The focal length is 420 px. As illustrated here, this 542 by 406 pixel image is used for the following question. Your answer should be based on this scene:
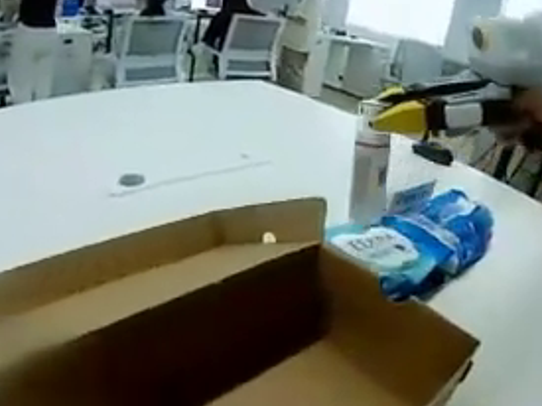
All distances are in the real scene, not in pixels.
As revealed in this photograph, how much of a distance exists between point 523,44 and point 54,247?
1.711ft

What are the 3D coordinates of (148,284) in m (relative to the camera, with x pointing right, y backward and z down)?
(-0.098, -0.314, 0.063)

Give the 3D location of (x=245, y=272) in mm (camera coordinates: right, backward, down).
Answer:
(-19, -292, 49)

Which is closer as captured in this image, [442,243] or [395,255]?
[395,255]

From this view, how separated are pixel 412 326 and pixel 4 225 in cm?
47.9

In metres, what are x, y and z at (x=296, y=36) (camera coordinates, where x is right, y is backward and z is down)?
(0.191, -3.434, -1.460)

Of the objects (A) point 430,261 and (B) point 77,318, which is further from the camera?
(A) point 430,261

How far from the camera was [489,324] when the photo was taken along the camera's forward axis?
1.296ft

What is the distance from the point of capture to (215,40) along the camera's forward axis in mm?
3074

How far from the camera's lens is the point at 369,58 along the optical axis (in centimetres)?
444.6

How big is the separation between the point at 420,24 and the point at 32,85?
4.089 metres

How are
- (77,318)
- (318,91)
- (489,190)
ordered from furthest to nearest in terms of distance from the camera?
(318,91) → (489,190) → (77,318)

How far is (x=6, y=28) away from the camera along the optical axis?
2.132 m

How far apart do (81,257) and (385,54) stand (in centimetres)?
457.7

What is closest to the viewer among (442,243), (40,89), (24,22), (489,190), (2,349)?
(2,349)

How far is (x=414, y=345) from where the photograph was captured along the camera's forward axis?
0.283m

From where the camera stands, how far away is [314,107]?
1.131m

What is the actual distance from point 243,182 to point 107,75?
2.490m

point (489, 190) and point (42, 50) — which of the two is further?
point (42, 50)

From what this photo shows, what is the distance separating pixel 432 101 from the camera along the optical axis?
0.338 metres

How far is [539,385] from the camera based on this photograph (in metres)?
0.313

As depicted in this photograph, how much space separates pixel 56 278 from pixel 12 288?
44 mm

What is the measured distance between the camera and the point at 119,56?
2.470 meters
